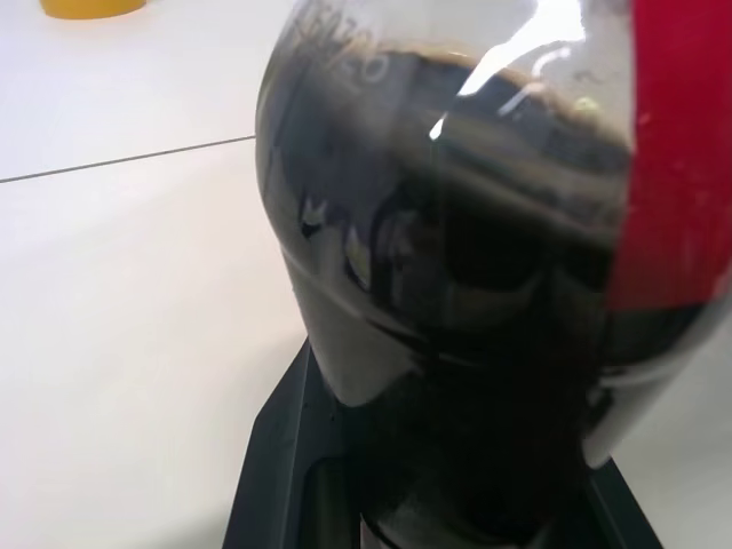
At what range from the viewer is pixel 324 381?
7.0cm

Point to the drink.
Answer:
(479, 287)

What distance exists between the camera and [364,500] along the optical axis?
0.219ft

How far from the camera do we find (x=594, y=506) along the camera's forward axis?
0.062m

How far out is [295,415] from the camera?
6.5 centimetres

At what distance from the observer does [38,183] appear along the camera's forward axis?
0.198 metres

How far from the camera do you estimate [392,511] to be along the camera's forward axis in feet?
0.214

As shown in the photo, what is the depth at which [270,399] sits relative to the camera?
6.9 centimetres
